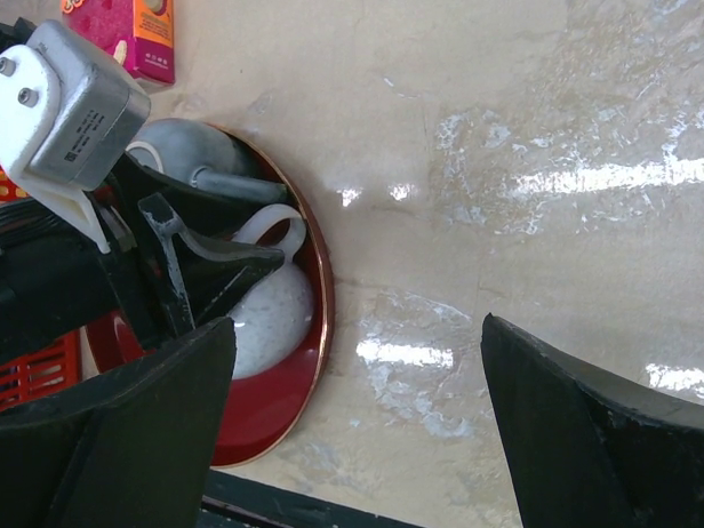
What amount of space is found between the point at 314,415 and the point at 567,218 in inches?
9.50

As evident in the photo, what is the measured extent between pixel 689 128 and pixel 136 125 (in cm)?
27.0

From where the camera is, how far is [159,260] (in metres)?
0.212

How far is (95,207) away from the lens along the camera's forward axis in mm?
183

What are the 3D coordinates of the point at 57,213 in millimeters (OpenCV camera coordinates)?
(-107, -18, 165)

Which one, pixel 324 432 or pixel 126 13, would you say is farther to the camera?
pixel 126 13

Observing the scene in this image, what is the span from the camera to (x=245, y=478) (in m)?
0.411

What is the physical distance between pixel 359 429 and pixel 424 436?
5.4cm

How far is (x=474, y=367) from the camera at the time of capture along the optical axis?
0.984ft

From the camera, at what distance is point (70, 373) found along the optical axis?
19.92 inches

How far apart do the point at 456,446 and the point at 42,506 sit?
0.288m

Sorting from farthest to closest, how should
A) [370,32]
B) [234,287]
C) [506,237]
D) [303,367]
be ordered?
[303,367]
[370,32]
[506,237]
[234,287]

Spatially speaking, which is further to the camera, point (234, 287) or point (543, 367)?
point (234, 287)

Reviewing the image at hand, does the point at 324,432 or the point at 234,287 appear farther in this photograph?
the point at 324,432

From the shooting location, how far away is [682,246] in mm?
241

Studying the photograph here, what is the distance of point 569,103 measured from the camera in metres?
0.264

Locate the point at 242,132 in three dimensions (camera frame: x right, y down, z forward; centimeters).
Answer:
(-9.3, -11.3, 38.7)

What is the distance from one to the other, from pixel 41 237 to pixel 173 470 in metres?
0.148

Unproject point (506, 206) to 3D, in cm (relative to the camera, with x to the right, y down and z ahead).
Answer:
(9.9, -3.7, 28.5)

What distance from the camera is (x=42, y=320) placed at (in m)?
0.196

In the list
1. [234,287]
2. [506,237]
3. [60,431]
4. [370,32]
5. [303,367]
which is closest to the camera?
[60,431]

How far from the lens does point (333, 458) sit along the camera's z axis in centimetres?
36.0

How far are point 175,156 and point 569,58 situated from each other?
0.840ft
